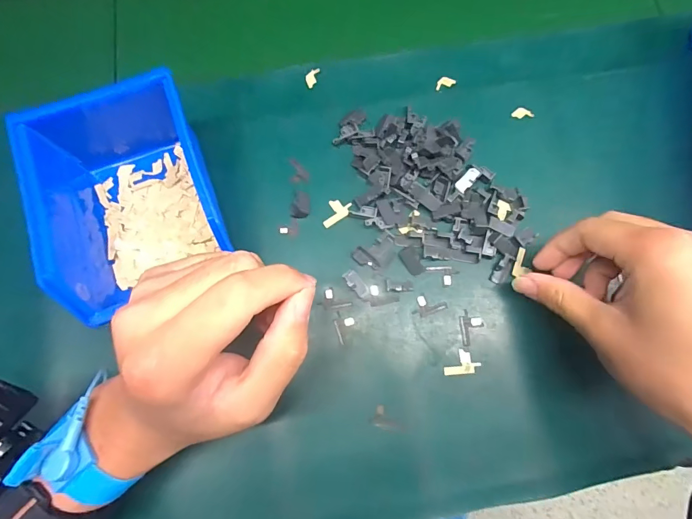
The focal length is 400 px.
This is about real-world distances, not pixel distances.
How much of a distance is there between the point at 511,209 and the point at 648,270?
0.394 feet

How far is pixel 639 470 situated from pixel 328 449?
0.696 ft

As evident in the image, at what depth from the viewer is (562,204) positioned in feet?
1.04

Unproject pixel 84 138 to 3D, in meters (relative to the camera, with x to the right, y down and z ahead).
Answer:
(-0.189, -0.088, 0.289)

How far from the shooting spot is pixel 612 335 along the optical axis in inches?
8.72

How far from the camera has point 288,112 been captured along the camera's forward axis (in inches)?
13.28

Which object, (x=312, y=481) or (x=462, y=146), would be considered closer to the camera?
(x=312, y=481)

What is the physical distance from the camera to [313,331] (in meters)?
0.30

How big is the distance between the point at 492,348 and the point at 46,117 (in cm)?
34.2

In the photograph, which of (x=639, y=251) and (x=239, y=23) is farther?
(x=239, y=23)

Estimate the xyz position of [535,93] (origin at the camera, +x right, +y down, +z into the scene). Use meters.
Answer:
(0.160, -0.141, 0.338)

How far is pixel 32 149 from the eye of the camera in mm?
257

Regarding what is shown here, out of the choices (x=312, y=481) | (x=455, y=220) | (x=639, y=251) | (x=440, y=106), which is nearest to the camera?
(x=639, y=251)

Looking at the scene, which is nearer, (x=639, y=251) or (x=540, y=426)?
(x=639, y=251)

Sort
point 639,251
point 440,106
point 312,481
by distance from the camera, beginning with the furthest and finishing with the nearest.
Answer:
1. point 440,106
2. point 312,481
3. point 639,251

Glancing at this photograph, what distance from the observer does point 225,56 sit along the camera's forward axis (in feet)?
1.13

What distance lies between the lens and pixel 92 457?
0.21m

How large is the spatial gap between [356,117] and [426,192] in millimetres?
87

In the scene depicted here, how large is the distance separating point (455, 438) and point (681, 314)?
0.512 ft

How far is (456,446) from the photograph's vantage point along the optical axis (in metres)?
0.28

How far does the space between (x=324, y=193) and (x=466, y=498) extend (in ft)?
0.80

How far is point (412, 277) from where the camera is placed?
0.30 m

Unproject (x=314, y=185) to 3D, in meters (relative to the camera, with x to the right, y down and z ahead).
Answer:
(-0.025, -0.059, 0.323)
